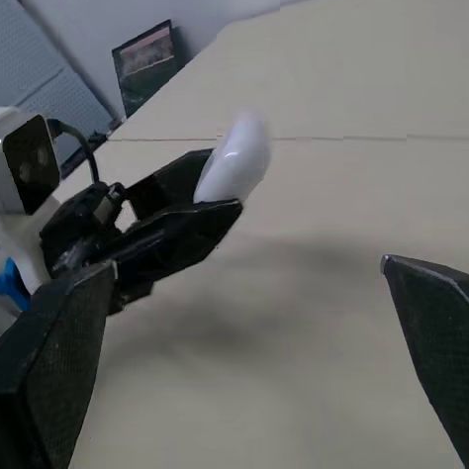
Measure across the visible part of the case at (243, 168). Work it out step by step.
True size ≈ 2.6 cm
Opposite edges: (213, 150), (261, 179)
Size in the image = √((261 - 213)² + (179 - 150)²) = 56 px
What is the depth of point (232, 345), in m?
0.25
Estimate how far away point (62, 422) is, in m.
0.07
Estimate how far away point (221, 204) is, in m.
0.16
